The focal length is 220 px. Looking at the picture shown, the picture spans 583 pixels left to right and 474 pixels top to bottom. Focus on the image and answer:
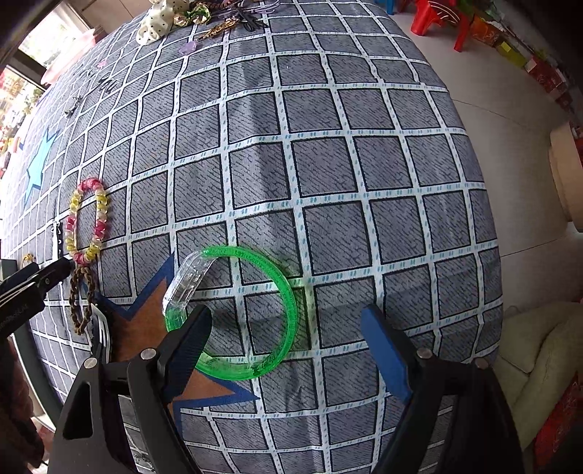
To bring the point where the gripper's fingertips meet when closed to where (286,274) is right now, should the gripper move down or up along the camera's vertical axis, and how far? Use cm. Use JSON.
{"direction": "up", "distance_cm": 2.3}

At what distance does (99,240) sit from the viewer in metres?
0.131

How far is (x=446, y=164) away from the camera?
0.117 metres

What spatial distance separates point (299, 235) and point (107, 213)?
0.487ft

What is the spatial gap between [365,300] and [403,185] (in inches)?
2.91

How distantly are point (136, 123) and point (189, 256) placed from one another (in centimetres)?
13.0

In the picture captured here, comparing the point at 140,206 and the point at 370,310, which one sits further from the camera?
the point at 140,206

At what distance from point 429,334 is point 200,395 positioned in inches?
6.14

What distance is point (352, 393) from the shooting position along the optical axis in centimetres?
11.4

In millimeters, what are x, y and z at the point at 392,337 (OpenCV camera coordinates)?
(45, 38, 83)

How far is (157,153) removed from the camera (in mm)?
131

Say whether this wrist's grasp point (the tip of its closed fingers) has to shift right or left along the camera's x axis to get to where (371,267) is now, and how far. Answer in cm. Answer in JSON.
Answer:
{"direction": "right", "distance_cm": 4.7}

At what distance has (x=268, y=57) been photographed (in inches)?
5.05

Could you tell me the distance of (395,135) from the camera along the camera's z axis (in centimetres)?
12.3

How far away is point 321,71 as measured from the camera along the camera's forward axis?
12.8cm

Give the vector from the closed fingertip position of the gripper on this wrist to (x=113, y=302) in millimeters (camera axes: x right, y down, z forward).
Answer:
(-132, 4, 0)

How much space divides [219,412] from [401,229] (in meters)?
0.168

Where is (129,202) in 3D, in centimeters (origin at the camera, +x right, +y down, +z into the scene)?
(-11.2, -3.3, 13.1)

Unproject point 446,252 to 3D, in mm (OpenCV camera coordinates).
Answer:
(102, 2, 116)

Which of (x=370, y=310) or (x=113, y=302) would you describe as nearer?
(x=370, y=310)

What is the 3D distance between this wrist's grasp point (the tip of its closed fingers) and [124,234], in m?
0.125

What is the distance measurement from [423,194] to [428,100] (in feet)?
0.275

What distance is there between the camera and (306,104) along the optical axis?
0.416 ft

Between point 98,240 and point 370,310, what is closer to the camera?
point 370,310

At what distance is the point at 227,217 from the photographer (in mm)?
126
